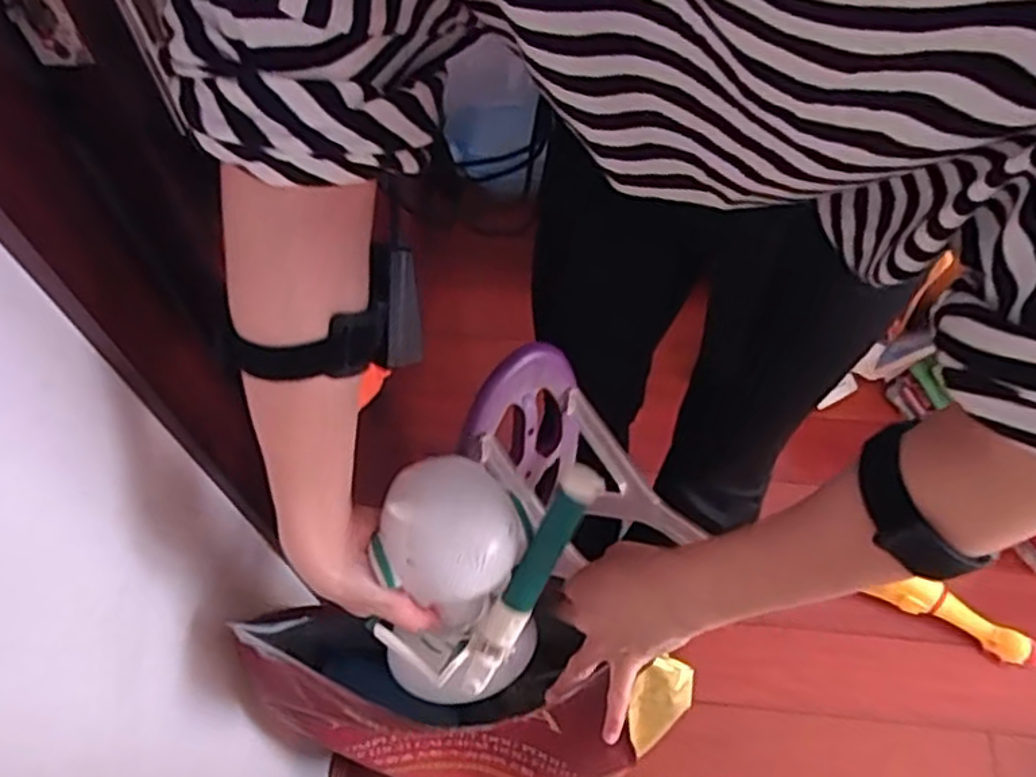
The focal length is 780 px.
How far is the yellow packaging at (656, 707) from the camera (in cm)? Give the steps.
Endpoints: (691, 666), (628, 738)
True size: about 7.8 cm
Apparent size = sqrt((691 - 628)^2 + (738 - 666)^2) = 96 px
Depth = focal length * true size / apparent size = 780 * 7.8 / 96 = 63.4 cm
